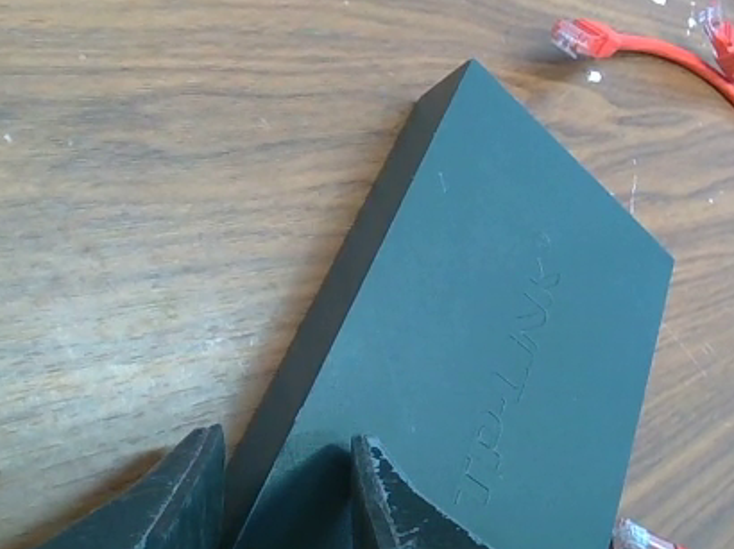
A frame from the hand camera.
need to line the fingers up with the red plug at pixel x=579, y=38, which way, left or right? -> I'm going with right.
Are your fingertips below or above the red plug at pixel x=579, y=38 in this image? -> The fingertips appear below the red plug at pixel x=579, y=38 in the image.
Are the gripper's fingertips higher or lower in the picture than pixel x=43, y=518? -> In the picture, the gripper's fingertips appear higher than pixel x=43, y=518.
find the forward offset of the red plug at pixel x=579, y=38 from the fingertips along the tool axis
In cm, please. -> About 15.4 cm along the axis.
